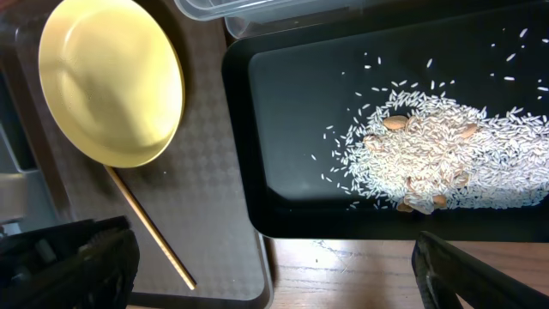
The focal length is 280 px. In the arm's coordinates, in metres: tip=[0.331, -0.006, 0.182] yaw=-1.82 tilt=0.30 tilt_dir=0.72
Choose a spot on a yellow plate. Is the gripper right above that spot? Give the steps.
Yellow plate: at (111, 74)
Spot straight below the gripper: (320, 140)
Error right in the image ≈ -0.236 m
Error up in the image ≈ 0.063 m
Image right, in the arm's axes = (cos(yaw), sin(yaw)) = (cos(-1.82), sin(-1.82)) = (-0.247, -0.969)
Image up, in the arm's axes = (-sin(yaw), cos(yaw)) = (0.969, -0.247)
Move = error right · image right + error up · image up = -0.236 · (-0.247, -0.969) + 0.063 · (0.969, -0.247) = (0.119, 0.213) m
Target = tip + move = (0.331, -0.006) + (0.119, 0.213) = (0.450, 0.207) m
Distance to move = √(0.119² + 0.213²) = 0.244 m
Lined up (within 0.02 m)? 0.244 ≥ 0.02, so no
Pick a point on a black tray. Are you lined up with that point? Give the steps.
Black tray: at (290, 93)
Spot straight below the gripper: (320, 140)
Error right in the image ≈ -0.030 m
Error up in the image ≈ 0.045 m
Image right, in the arm's axes = (cos(yaw), sin(yaw)) = (cos(-1.82), sin(-1.82)) = (-0.247, -0.969)
Image up, in the arm's axes = (-sin(yaw), cos(yaw)) = (0.969, -0.247)
Move = error right · image right + error up · image up = -0.030 · (-0.247, -0.969) + 0.045 · (0.969, -0.247) = (0.051, 0.018) m
Target = tip + move = (0.331, -0.006) + (0.051, 0.018) = (0.382, 0.012) m
Distance to move = √(0.051² + 0.018²) = 0.054 m
Lined up (within 0.02 m)? 0.054 ≥ 0.02, so no
